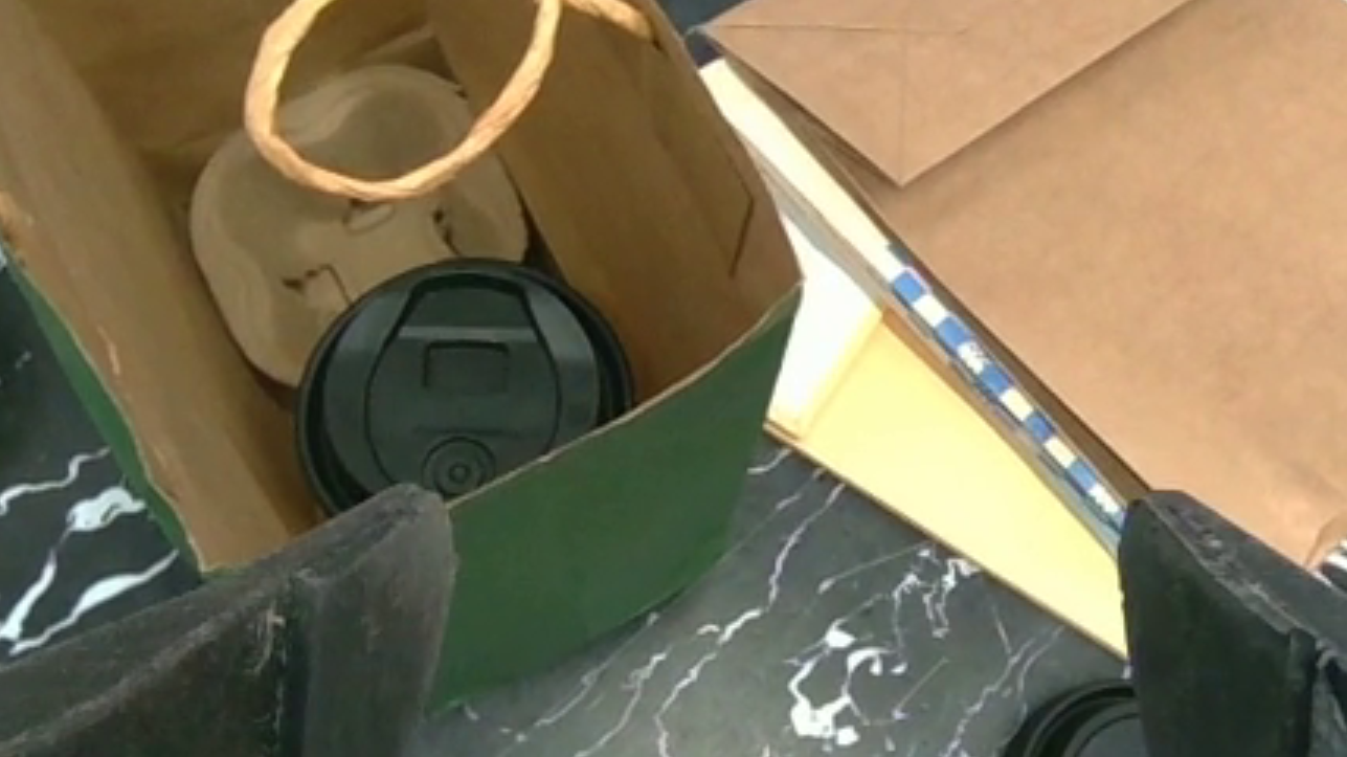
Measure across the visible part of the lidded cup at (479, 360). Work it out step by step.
Actual size ~ 8.7 cm
Endpoints: (299, 451), (585, 308)
Size in the image = sqrt((585 - 299)**2 + (451 - 308)**2) = 320 px
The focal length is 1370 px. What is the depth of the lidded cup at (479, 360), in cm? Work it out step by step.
Distance = focal length * actual size / size in the image = 1370 * 8.7 / 320 = 37.2 cm
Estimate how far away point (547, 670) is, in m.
0.461
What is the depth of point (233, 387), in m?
0.392
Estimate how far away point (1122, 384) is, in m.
0.489
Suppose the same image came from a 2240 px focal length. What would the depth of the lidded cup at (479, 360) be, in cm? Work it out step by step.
Distance = focal length * actual size / size in the image = 2240 * 8.7 / 320 = 60.9 cm
